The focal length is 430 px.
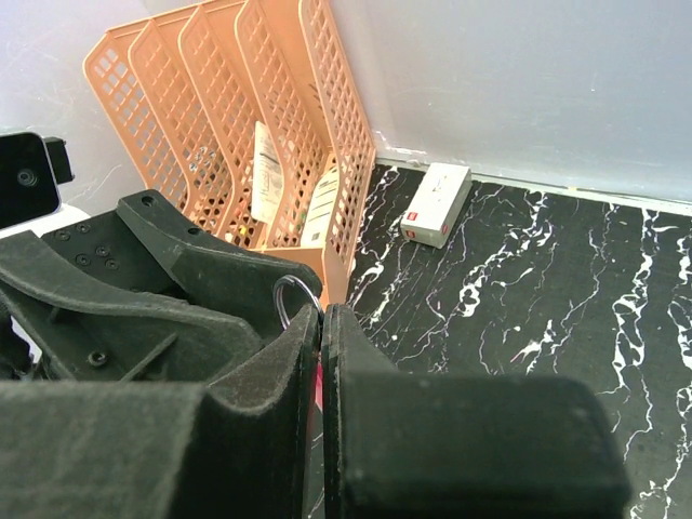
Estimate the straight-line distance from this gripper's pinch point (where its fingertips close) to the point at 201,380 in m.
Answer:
0.055

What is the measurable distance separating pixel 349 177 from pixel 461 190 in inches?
5.91

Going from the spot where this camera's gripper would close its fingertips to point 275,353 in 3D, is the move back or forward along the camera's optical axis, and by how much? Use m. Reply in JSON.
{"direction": "back", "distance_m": 0.051}

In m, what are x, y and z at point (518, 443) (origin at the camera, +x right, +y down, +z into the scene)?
(0.013, 0.013, 0.031)

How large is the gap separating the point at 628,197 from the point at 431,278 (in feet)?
0.829

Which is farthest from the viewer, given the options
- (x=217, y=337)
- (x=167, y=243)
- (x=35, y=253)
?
(x=167, y=243)

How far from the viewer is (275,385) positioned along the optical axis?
0.078m

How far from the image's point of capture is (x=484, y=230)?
1.783 ft

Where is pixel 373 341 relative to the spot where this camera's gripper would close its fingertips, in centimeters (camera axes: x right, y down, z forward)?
(4.0, 7.6, 35.9)

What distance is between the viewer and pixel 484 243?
53.2 cm

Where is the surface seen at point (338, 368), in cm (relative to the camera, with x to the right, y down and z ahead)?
(-0.2, 2.2, 8.8)

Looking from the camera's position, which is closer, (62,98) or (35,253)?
(35,253)

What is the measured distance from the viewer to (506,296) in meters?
0.486

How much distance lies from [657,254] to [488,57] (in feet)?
0.939

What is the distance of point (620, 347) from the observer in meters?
0.418

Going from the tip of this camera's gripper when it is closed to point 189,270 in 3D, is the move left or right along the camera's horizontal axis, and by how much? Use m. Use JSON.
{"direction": "left", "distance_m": 0.064}

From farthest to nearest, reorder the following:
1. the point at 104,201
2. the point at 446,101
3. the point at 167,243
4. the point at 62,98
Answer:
1. the point at 104,201
2. the point at 62,98
3. the point at 446,101
4. the point at 167,243

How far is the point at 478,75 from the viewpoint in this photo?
1.648ft

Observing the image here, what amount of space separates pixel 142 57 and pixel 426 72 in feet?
1.212

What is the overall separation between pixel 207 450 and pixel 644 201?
58.8cm

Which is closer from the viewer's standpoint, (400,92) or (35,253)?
(35,253)

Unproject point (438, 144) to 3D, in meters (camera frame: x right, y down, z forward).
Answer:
(0.134, -0.174, 0.620)

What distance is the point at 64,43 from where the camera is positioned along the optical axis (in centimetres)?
60.0

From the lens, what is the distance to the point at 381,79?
22.90 inches

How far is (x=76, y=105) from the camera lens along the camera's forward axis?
24.89 inches

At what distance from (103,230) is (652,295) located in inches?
19.42

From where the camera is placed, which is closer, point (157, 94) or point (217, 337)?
point (217, 337)
